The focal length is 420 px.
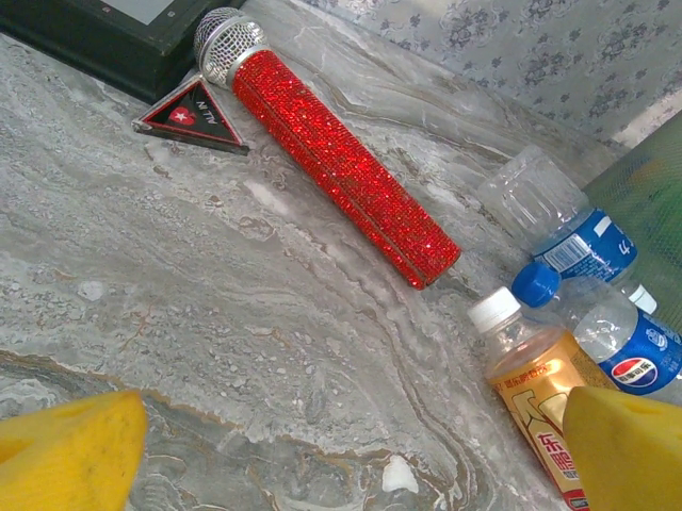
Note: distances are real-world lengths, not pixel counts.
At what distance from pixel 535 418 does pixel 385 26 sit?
42.4 cm

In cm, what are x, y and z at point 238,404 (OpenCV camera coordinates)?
(-5.2, 7.1, 20.0)

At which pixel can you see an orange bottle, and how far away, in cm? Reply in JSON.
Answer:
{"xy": [538, 388], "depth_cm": 23.1}

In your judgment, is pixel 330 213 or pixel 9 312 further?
pixel 330 213

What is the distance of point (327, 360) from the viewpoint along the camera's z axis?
0.23m

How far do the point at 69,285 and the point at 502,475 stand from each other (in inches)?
9.97

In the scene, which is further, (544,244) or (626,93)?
(626,93)

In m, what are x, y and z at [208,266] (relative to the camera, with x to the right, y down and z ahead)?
(-0.075, 0.006, 0.228)

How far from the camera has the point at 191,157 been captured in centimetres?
25.8

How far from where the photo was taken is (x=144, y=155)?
0.24 metres

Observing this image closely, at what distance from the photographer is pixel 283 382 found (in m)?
0.21

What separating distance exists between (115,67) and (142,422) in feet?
0.78

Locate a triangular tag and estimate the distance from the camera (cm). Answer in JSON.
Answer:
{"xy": [196, 114], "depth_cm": 26.7}

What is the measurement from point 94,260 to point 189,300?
4.9 cm

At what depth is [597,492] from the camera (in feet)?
0.27

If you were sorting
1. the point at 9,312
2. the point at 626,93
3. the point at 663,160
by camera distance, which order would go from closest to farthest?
the point at 9,312 → the point at 663,160 → the point at 626,93

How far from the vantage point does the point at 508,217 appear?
0.34 meters

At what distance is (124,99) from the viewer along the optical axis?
0.846 ft

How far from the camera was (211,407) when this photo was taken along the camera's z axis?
194mm
